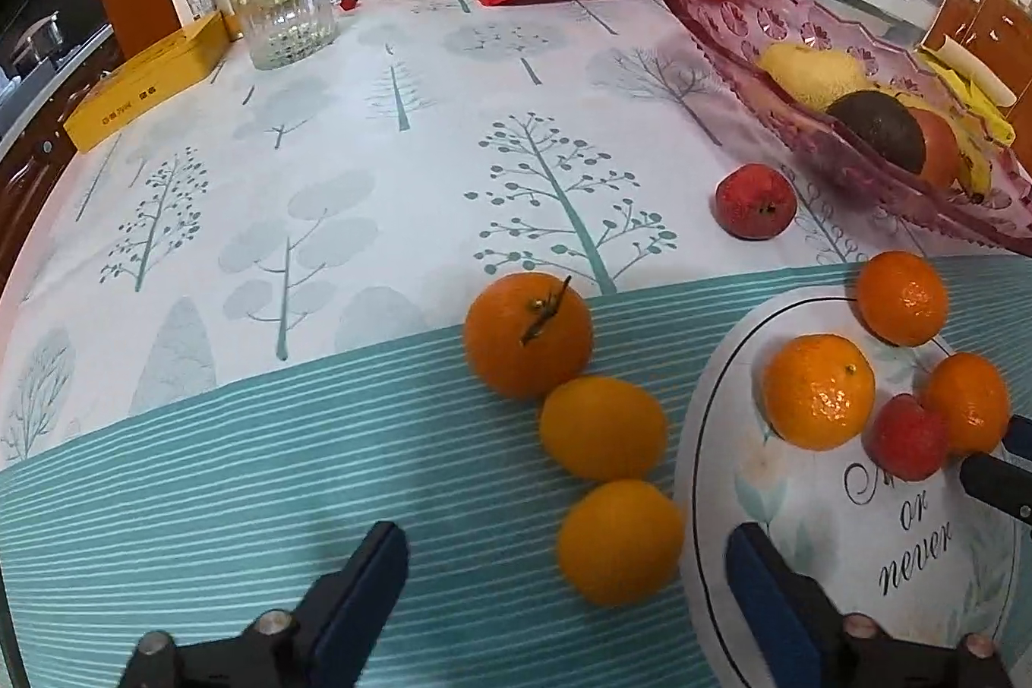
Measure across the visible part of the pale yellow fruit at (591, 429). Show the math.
Physical span ≈ 3.6 cm
Edge pixels: (539, 429), (667, 429)
Span in pixels = 667 - 539 = 128 px
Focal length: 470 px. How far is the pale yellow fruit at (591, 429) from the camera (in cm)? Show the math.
Depth = focal length * physical span / span in pixels = 470 * 3.6 / 128 = 13.2 cm
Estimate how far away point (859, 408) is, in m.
0.130
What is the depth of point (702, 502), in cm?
14.6
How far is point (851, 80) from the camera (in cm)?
17.6
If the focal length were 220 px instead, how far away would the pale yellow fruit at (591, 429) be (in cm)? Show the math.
Depth = focal length * physical span / span in pixels = 220 * 3.6 / 128 = 6.2 cm
